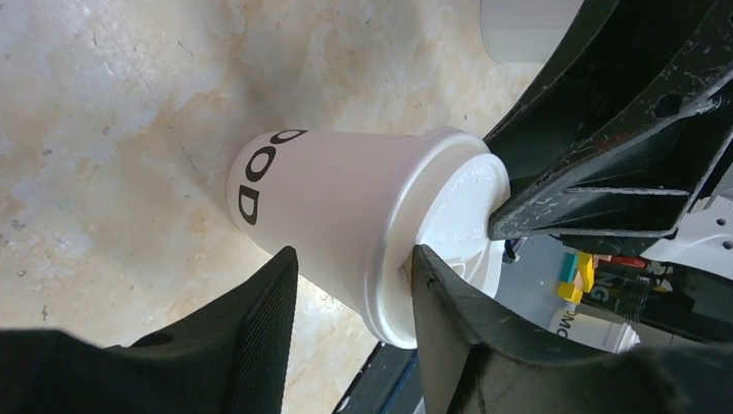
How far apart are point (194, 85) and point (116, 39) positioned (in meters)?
0.036

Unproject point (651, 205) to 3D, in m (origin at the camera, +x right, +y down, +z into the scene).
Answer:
(0.124, -0.001, 0.194)

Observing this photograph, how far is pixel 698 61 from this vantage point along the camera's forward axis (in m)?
0.148

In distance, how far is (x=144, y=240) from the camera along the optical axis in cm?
19.5

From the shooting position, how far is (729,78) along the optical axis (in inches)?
5.63

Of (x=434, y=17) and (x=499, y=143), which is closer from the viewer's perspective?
(x=499, y=143)

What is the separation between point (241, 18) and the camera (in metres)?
0.205

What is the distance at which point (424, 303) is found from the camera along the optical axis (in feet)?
0.356

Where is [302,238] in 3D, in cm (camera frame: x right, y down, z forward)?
(-2.5, 1.2, 17.3)

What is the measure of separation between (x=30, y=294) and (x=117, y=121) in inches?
2.94

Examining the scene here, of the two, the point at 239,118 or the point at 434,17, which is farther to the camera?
the point at 434,17

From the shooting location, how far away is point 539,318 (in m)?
0.737

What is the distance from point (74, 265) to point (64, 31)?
0.298 ft

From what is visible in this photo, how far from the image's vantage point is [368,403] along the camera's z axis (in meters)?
0.382

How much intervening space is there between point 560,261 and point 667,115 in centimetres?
65.6

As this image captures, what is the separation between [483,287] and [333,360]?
0.174 meters

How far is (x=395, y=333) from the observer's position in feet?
0.520

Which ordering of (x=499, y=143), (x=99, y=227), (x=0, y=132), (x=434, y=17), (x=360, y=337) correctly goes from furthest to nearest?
(x=360, y=337) → (x=434, y=17) → (x=499, y=143) → (x=99, y=227) → (x=0, y=132)

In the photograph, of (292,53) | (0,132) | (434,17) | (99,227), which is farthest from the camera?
(434,17)

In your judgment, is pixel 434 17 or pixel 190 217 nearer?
pixel 190 217

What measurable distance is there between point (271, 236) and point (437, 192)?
0.083m

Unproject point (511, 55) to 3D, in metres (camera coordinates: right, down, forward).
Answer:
(0.129, -0.135, 0.393)

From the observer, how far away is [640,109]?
16.2 cm
